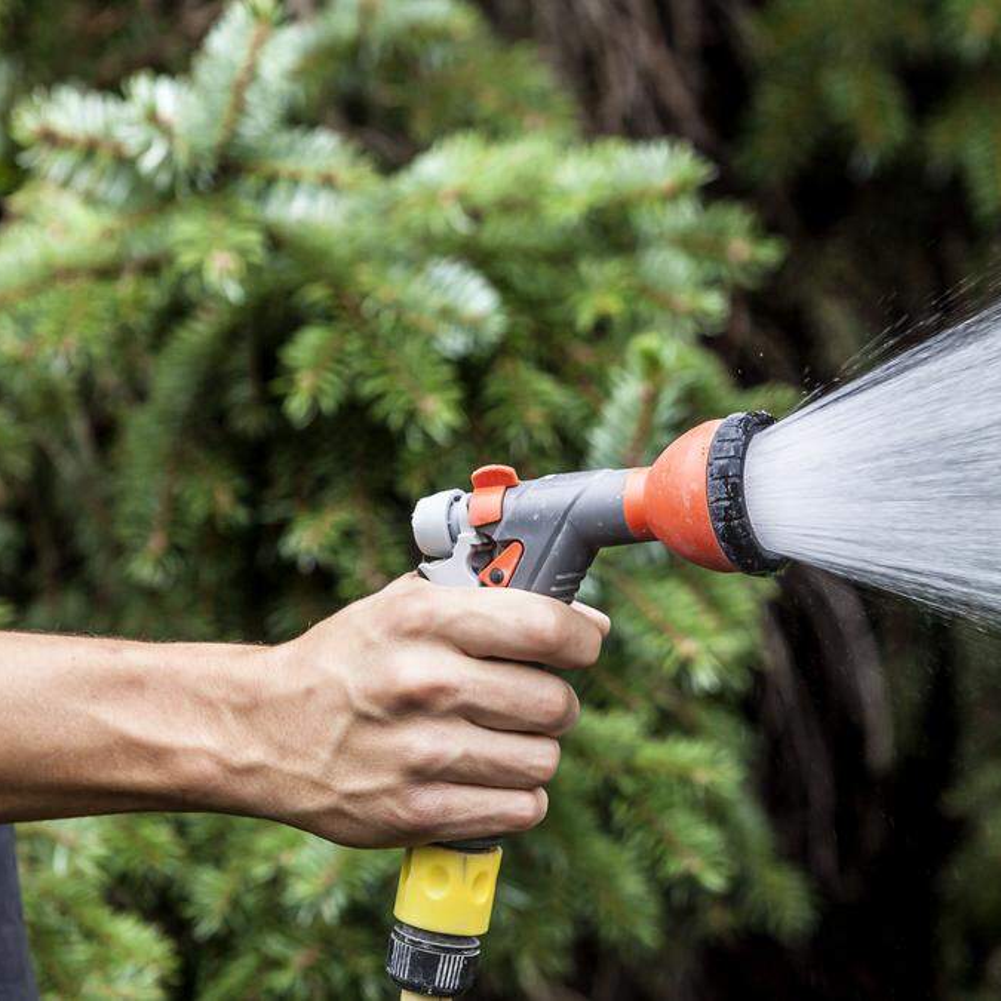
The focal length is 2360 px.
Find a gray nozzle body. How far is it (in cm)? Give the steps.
Pixel: (530, 525)
Edges: (420, 550), (623, 515)
Span in the image = √((623 - 420)² + (550 - 515)²) = 206 px
Actual span ≈ 7.3 cm
Distance from the camera = focal length × actual span / span in the image = 2360 × 7.3 / 206 = 83.6 cm
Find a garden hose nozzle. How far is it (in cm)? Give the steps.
Pixel: (552, 567)
Edges: (392, 978), (708, 423)
Span in the image = √((708 - 392)² + (978 - 423)²) = 639 px
Actual span ≈ 22.6 cm
Distance from the camera = focal length × actual span / span in the image = 2360 × 22.6 / 639 = 83.5 cm
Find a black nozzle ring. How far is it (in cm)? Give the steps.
Pixel: (734, 496)
Edges: (730, 415), (745, 573)
Span in the image = √((745 - 730)² + (573 - 415)²) = 159 px
Actual span ≈ 5.4 cm
Distance from the camera = focal length × actual span / span in the image = 2360 × 5.4 / 159 = 80.2 cm
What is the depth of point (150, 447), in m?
1.17
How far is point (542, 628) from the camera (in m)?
0.80
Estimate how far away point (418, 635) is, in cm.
80.3
